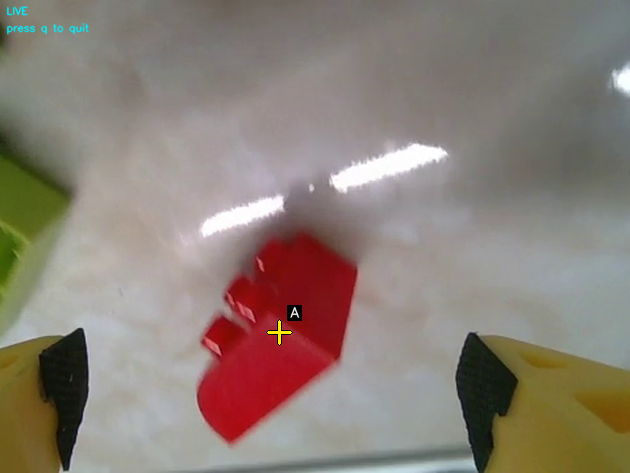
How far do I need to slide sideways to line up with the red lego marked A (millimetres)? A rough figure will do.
2 millimeters right.
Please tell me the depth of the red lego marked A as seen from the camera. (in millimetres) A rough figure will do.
112 millimeters.
